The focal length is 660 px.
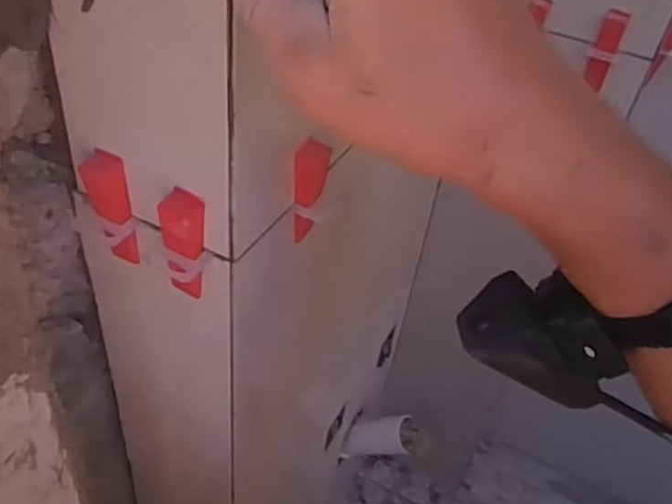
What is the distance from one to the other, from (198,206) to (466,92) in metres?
0.192

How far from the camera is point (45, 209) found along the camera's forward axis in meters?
0.392

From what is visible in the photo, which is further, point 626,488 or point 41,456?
point 626,488

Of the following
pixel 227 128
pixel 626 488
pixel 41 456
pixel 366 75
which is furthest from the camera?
pixel 626 488

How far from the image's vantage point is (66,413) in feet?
1.629

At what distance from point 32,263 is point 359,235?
1.556ft

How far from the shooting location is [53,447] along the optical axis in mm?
490

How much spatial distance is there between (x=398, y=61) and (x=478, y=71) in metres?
0.023

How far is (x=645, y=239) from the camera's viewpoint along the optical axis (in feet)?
0.709

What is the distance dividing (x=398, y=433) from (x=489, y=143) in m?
0.705

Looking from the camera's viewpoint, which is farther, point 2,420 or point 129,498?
point 129,498

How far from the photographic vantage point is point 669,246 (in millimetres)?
217

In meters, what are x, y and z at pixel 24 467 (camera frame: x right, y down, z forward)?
(-0.227, 0.157, 0.466)

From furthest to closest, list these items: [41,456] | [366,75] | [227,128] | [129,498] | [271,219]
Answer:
[129,498]
[41,456]
[271,219]
[227,128]
[366,75]

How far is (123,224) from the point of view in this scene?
37.6 centimetres

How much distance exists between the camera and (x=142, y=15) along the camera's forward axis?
29.4 cm

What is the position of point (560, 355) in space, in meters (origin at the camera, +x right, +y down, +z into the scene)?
(0.085, 0.039, 0.251)

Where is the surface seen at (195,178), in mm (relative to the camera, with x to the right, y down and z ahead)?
(-73, -38, 337)

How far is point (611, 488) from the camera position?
43.98 inches

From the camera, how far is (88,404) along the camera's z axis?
513mm

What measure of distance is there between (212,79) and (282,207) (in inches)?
4.57

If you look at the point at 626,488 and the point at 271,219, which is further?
the point at 626,488
